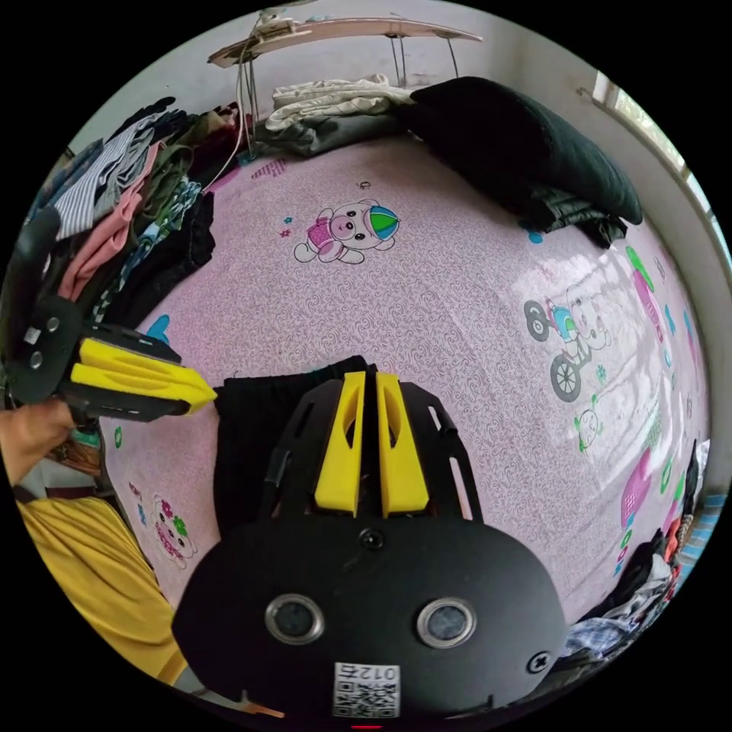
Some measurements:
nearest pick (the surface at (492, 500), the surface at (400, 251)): surface at (492, 500)
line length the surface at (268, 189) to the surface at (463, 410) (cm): 41.9
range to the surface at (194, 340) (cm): 20.8
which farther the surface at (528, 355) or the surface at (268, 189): surface at (268, 189)
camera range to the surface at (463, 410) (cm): 17.3
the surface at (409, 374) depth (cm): 18.2
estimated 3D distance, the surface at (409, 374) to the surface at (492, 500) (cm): 14.2
